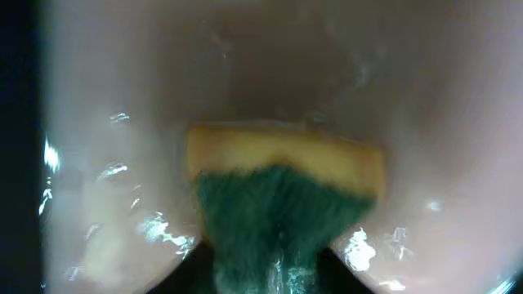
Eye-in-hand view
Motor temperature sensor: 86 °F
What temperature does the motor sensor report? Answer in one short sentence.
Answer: The motor sensor reports 86 °F.
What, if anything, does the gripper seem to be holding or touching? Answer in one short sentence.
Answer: It seems to be holding a yellow-and-green object that looks like a sponge.
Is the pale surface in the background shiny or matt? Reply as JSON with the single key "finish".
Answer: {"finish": "shiny"}
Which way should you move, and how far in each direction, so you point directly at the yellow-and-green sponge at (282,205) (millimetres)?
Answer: 6 mm to the right, then 22 mm up
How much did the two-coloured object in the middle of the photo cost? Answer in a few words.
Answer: Can't tell from the photo
